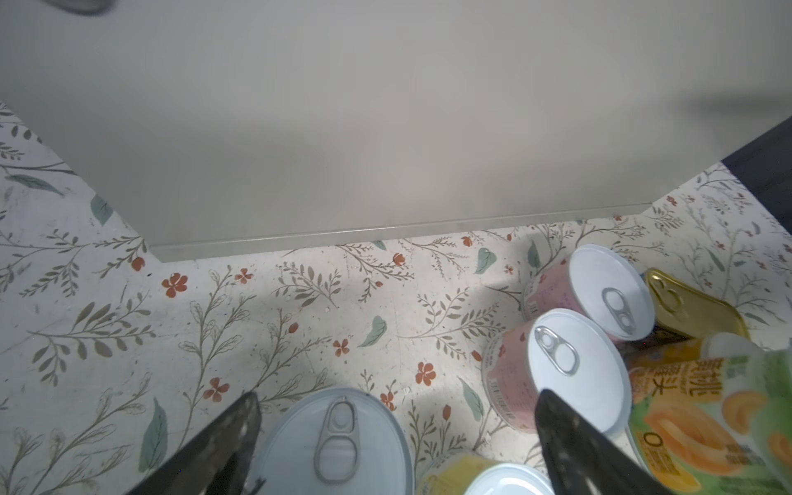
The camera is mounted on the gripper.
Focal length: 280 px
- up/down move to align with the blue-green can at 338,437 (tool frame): 2.0 inches down
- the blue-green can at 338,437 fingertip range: 2.5 inches
